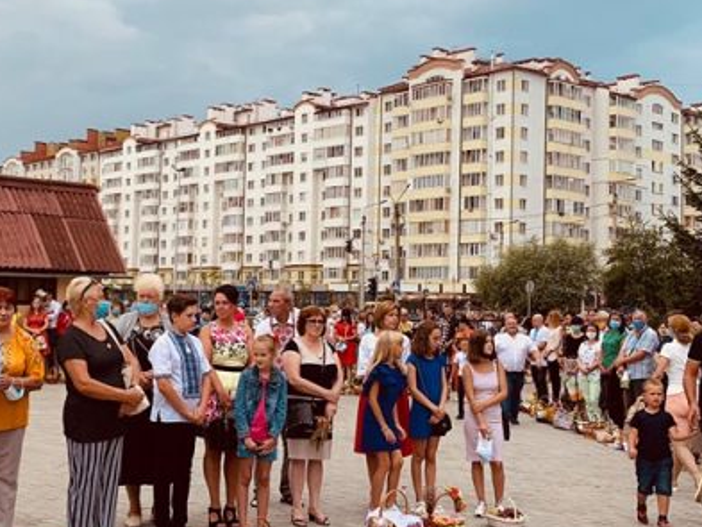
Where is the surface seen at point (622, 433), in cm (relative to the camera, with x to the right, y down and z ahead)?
(420, 264, 1593)

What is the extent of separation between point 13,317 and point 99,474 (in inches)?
55.6

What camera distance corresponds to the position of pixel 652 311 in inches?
1035

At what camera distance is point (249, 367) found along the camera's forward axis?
8331 mm

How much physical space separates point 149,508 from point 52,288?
66.2 feet

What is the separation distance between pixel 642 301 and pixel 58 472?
23.3m

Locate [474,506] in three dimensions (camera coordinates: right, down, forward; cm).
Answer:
(128, 254, 1059)

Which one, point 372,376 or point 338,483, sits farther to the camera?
point 338,483

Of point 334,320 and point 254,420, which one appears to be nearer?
point 254,420

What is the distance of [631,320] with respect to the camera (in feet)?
53.5

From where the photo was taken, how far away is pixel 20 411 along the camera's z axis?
7.45 meters

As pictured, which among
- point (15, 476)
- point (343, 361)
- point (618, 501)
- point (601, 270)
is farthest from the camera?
point (601, 270)

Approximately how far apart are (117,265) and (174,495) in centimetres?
2242

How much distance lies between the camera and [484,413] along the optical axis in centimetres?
965

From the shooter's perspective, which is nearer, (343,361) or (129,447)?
(129,447)

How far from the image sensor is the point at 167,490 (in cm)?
814

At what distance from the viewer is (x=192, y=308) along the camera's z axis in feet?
26.0

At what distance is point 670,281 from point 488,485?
1099cm

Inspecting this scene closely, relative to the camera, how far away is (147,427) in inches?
325

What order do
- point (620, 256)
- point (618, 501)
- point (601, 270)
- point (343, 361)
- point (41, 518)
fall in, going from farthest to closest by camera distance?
point (601, 270)
point (620, 256)
point (343, 361)
point (618, 501)
point (41, 518)

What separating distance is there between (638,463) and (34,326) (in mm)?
12886

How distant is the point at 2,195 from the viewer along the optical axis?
28997mm

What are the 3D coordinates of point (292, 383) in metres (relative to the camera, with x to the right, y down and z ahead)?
(-0.54, 1.09, 9.05)
